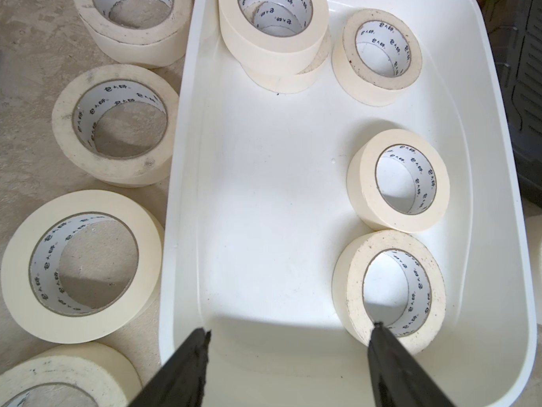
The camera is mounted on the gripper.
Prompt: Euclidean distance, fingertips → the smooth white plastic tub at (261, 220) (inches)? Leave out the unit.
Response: 8.0

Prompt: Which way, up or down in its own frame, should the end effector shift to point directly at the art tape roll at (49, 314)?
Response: down

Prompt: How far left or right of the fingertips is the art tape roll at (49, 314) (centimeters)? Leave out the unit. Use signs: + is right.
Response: -19.3

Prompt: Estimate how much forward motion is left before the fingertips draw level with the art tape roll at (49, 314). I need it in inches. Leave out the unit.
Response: 3.3

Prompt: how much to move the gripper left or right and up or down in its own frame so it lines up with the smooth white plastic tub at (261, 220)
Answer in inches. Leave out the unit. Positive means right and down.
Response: [-1.4, 2.7]

